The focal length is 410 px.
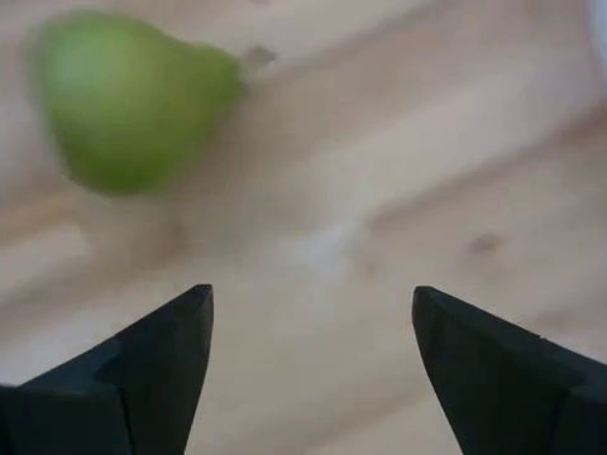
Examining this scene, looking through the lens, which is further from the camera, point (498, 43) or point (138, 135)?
point (498, 43)

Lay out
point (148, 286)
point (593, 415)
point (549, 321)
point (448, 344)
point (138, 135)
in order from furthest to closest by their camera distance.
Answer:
point (549, 321) > point (148, 286) > point (138, 135) > point (448, 344) > point (593, 415)

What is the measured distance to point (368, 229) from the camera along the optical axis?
0.813ft

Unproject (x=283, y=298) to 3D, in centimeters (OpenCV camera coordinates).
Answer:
(-1.2, 4.3, 24.5)

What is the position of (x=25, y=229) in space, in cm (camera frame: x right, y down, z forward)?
(-15.2, 0.1, 21.3)

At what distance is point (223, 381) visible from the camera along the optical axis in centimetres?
24.5

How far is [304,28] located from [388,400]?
0.232 meters

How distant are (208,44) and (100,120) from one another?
0.096 meters

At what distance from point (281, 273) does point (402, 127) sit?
4.38 inches

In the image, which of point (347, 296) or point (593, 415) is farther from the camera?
point (347, 296)

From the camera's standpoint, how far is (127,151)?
0.149 meters

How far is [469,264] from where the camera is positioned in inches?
10.35

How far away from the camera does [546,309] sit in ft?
0.911

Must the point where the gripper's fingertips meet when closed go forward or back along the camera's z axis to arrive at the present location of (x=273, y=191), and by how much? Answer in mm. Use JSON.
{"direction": "forward", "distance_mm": 125}

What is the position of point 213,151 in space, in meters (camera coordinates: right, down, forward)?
(-0.051, -0.042, 0.225)

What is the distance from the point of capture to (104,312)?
227 millimetres

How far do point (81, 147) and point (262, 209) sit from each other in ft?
0.347

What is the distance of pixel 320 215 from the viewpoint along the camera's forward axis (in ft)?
0.792

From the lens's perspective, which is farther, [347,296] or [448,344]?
[347,296]

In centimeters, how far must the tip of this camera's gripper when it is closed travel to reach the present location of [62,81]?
11.7

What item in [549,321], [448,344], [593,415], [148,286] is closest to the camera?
[593,415]

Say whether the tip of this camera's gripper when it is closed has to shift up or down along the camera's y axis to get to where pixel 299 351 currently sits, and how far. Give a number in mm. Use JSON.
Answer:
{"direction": "down", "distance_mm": 57}

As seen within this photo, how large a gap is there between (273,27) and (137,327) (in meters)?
0.194

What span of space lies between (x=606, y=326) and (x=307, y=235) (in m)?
0.217

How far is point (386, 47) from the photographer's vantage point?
23.4 centimetres

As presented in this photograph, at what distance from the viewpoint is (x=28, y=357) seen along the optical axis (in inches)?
8.76

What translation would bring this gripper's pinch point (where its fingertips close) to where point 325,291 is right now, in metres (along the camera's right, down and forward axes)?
(0.010, 0.018, 0.139)
